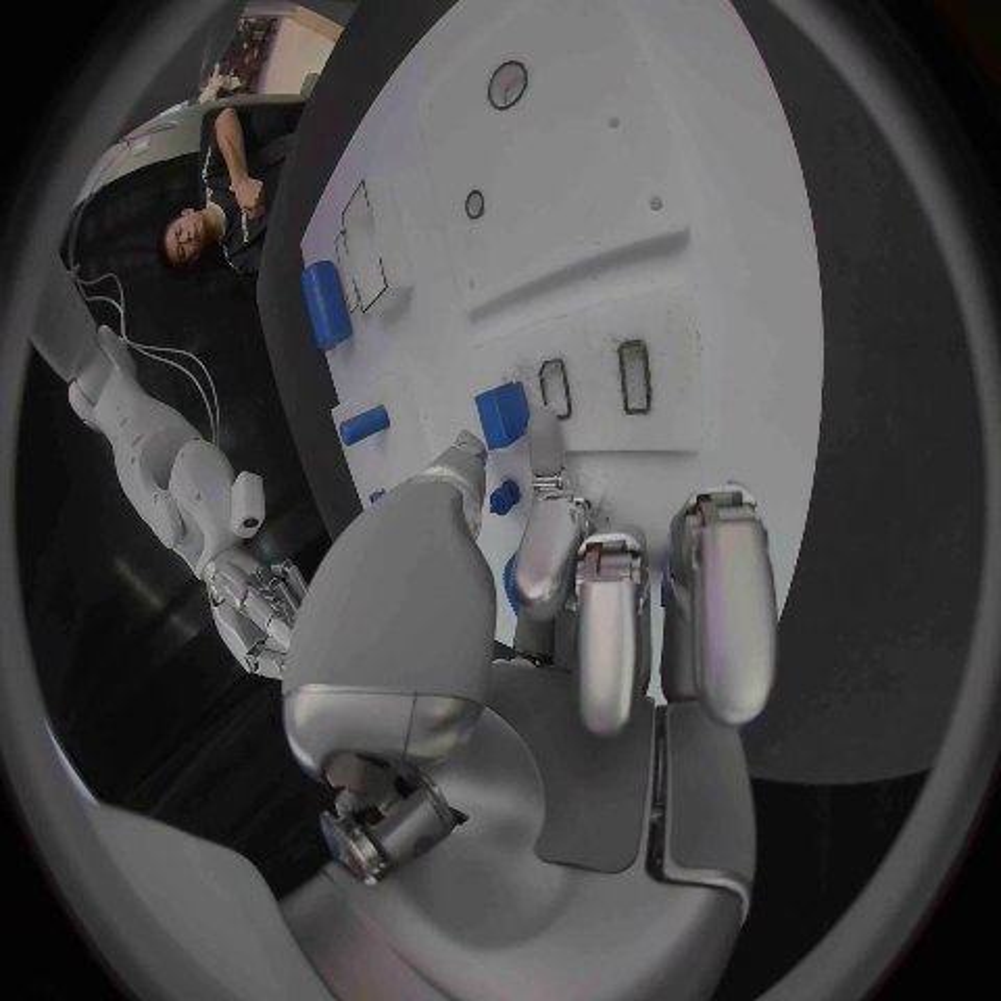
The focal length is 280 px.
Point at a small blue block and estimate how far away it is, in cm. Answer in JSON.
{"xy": [501, 409], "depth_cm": 11.9}
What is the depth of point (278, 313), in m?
0.363
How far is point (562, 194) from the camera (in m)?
0.088
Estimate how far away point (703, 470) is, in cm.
10.5
